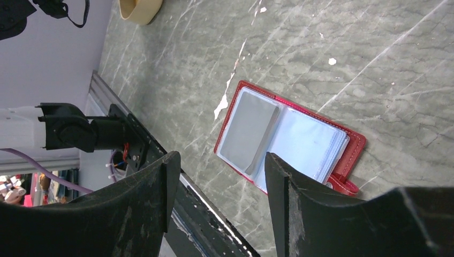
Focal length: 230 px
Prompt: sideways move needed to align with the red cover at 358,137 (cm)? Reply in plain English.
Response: The arm's lateral step to align the jaws with the red cover at 358,137 is 11.4 cm right.

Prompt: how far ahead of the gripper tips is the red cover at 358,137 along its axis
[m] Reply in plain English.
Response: The remaining forward travel before the fingers are even with the red cover at 358,137 is 0.039 m.

